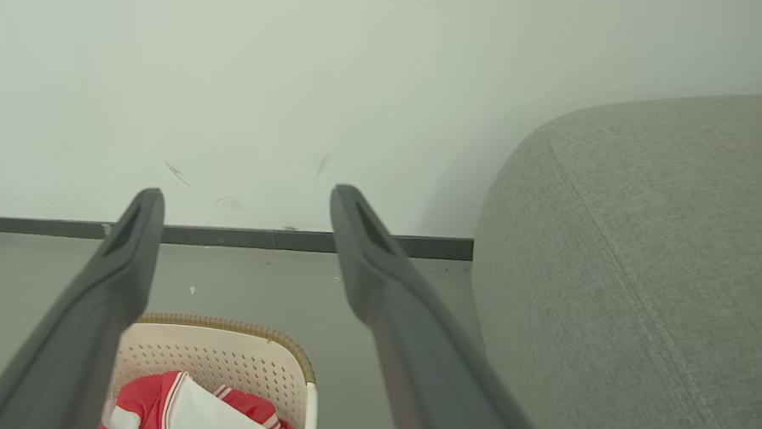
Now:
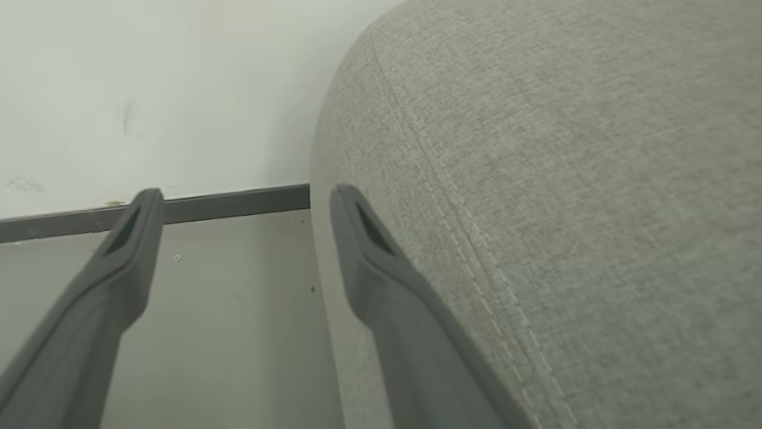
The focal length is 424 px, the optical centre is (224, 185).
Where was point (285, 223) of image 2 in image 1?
[433, 268]
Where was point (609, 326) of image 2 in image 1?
[678, 288]
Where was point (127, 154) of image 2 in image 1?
[314, 192]
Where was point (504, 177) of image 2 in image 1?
[633, 223]
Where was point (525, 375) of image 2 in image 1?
[636, 309]
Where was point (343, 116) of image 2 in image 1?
[525, 183]
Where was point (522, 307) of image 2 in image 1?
[637, 281]
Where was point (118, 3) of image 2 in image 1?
[344, 87]
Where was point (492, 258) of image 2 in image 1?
[623, 260]
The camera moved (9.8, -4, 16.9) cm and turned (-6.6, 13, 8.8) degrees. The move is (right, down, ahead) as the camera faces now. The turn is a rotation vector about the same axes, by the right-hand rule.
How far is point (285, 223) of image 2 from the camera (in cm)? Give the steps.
Same point in image 1: (433, 268)
Lens distortion: small
Corrected for the turn = (433, 268) rotated by (6.6, -13, -8.8) degrees = (328, 191)
Disparity in x = 328 − 285 = 43 px
Pixels from centre = 328 − 224 = 104 px
Depth = (focal length × move right − pixels from centre × move ahead) ÷ disparity = (424 × 9.8 − 104 × 16.9) ÷ 43 = (4155.2 − 1757.6) ÷ 43 = 2397.6 ÷ 43 = 55.8 cm
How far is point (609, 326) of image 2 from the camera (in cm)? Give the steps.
Same point in image 1: (678, 288)
Lens distortion: too large to triangulate
Depth by eye ≈ 9.8 cm
